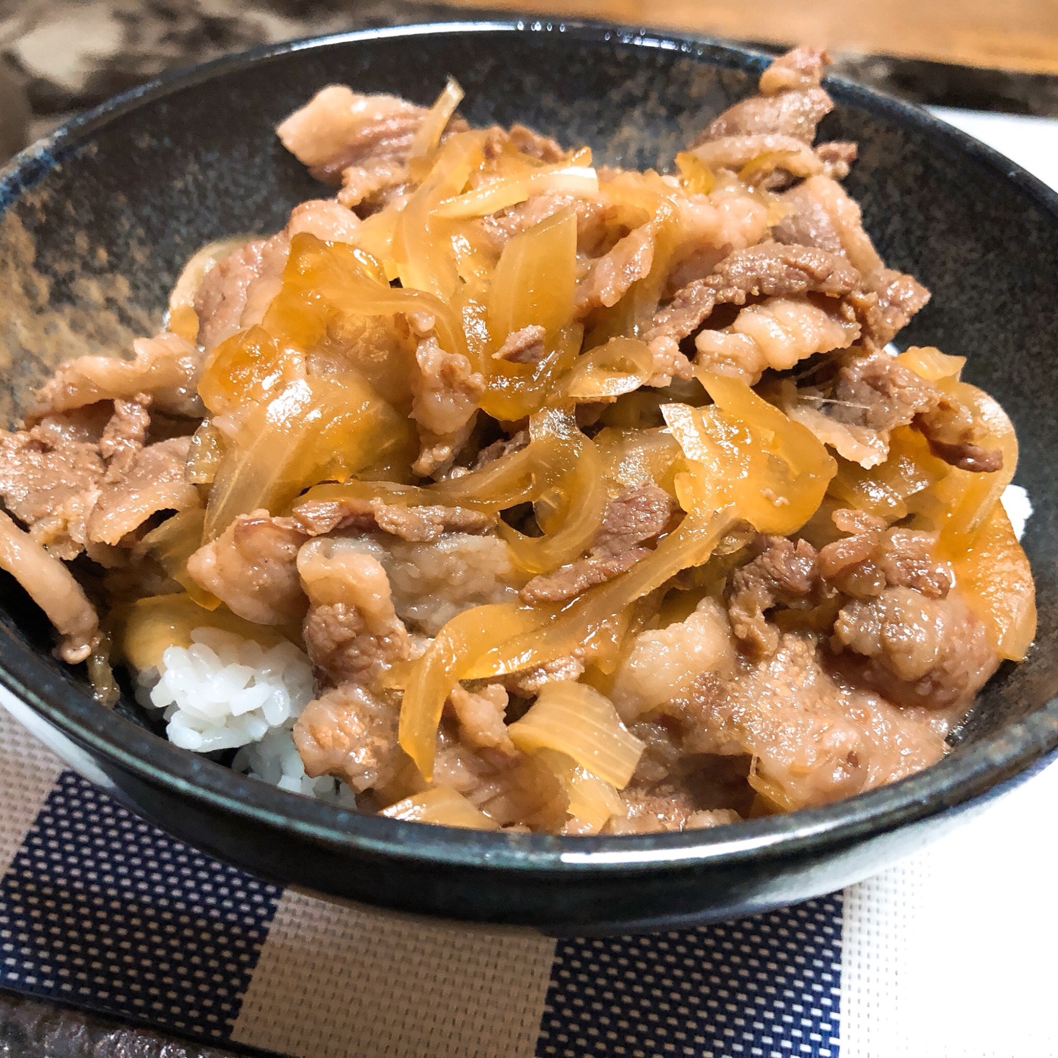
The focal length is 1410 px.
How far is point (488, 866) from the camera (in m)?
0.18
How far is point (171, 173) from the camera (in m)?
0.29
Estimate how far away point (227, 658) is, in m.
0.23
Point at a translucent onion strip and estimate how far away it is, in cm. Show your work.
Position in the image: (606, 601)
Edge pixels: (462, 677), (737, 516)
Apparent size = √((737 - 462)² + (677 - 516)²) = 319 px
True size ≈ 4.9 cm
Depth = focal length · true size / apparent size = 1410 · 4.9 / 319 = 21.7 cm
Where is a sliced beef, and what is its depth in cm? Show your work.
Position in the image: (806, 727)
Edge pixels: (675, 703), (939, 756)
Apparent size = √((939 - 675)² + (756 - 703)²) = 269 px
True size ≈ 4.2 cm
Depth = focal length · true size / apparent size = 1410 · 4.2 / 269 = 22.0 cm
